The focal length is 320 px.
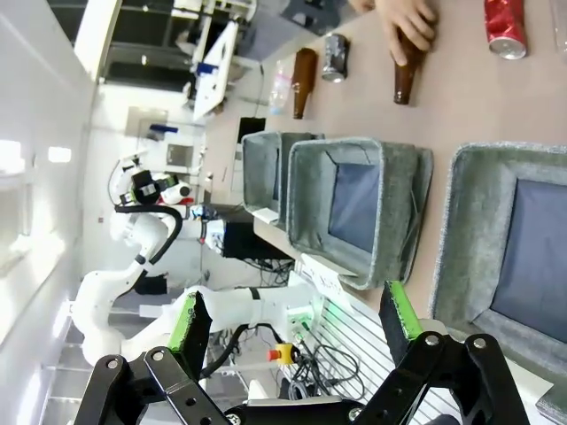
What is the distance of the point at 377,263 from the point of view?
1.432ft

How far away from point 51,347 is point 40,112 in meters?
2.833

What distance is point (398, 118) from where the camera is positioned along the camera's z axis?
1.690 ft

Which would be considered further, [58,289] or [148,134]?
[148,134]

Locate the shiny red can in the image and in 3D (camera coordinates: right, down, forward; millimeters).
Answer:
(503,27), at (262, -229, 270)

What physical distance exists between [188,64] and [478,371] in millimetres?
6549

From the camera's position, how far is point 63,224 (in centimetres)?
389.6

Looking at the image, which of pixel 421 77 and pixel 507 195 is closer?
pixel 507 195

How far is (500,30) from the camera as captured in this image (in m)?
0.275

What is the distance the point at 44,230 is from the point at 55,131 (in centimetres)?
129.6

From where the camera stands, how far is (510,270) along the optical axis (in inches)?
12.36

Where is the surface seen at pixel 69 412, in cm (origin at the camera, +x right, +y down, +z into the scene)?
(-209.4, 188.9, 222.4)

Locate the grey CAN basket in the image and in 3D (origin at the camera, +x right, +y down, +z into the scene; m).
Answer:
(465, 222), at (0.209, 0.005, 0.331)

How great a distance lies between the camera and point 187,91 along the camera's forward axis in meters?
5.678

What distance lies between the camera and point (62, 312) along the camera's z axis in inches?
144.28

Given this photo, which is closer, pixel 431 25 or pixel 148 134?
pixel 431 25

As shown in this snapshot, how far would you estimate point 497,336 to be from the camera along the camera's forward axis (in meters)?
0.309

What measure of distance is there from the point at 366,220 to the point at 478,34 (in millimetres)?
377

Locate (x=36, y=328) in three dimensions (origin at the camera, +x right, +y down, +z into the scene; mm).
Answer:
(-2774, 1237, 2699)
